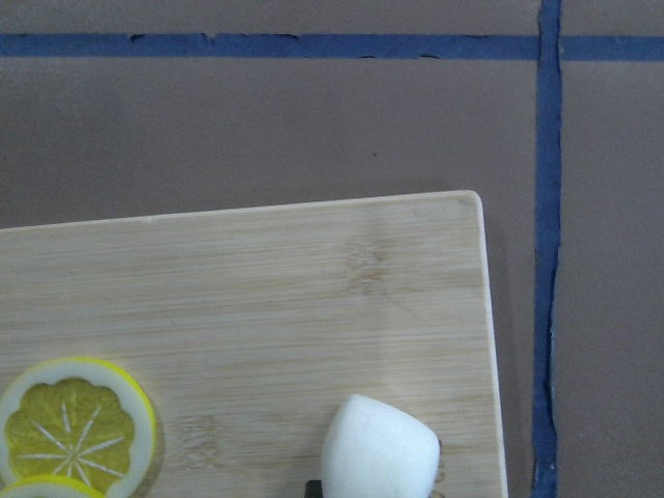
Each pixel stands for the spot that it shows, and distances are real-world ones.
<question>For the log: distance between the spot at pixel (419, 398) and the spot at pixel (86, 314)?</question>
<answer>12.3 centimeters</answer>
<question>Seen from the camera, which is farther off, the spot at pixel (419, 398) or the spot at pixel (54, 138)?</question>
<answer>the spot at pixel (54, 138)</answer>
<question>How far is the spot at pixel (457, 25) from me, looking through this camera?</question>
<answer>18.9 centimeters</answer>
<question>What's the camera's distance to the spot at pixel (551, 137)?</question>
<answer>18.5 centimeters</answer>
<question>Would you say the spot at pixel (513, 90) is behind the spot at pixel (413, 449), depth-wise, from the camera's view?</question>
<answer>yep</answer>
